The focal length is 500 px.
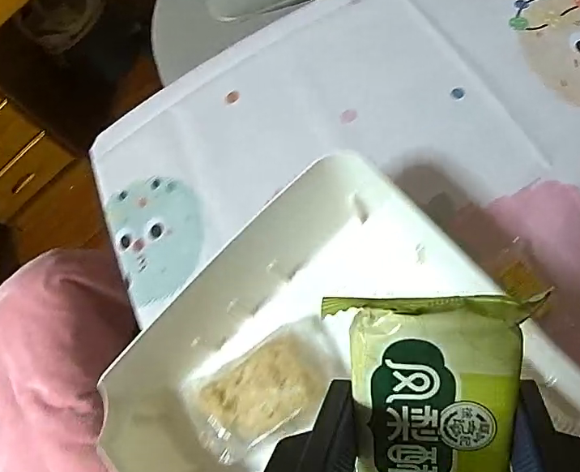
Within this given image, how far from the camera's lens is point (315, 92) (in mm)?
416

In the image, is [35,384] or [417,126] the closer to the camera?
[417,126]

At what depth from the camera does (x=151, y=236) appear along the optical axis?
1.380ft

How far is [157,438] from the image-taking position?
0.336m

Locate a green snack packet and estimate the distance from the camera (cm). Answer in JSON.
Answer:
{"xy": [437, 362], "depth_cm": 10.2}

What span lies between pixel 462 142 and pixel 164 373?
27.9 centimetres

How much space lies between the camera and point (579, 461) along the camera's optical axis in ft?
0.244

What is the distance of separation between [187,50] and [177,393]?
58.2 cm

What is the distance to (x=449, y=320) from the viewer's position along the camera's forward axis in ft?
0.332

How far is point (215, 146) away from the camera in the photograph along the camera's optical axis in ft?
1.408

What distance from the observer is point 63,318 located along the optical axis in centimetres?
60.2

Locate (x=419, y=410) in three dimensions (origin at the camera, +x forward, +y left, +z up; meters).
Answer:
(0.103, -0.027, -0.039)

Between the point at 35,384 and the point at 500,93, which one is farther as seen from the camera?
the point at 35,384

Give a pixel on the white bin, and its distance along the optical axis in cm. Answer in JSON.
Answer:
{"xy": [300, 224], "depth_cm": 32.6}

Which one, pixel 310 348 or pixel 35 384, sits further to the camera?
pixel 35 384

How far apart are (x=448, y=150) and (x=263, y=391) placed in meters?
0.221

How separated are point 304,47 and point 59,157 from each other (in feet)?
3.422

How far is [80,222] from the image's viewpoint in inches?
51.62

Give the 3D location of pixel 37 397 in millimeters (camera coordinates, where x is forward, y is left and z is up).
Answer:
(553, 332, -189)

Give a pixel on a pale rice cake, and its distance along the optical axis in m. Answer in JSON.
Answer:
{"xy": [255, 398], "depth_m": 0.317}

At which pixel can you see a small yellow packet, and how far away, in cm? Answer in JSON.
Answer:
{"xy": [518, 276], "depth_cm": 29.9}
